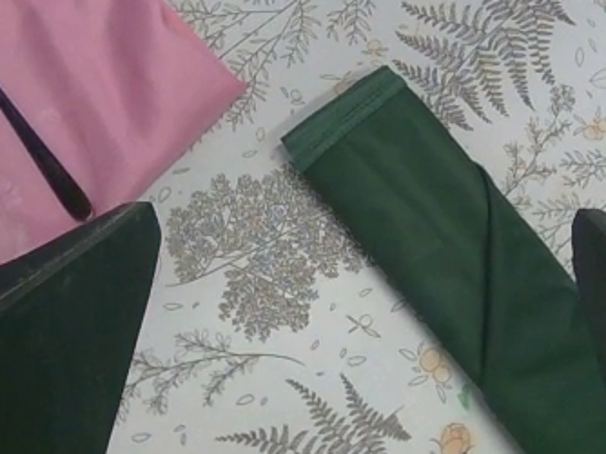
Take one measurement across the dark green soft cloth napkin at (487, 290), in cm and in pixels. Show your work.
True span ≈ 7.6 cm
Edge pixels: (434, 333), (544, 245)
Span in the image = √((544 - 434)² + (333 - 245)²) = 141 px
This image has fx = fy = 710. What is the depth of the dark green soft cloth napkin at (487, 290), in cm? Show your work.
Depth = focal length × true span / span in the image = 710 × 7.6 / 141 = 38.3 cm
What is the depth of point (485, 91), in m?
0.43
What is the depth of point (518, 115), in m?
0.43
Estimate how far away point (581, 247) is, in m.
0.14
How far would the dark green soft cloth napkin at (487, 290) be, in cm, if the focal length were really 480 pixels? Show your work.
Depth = focal length × true span / span in the image = 480 × 7.6 / 141 = 25.9 cm
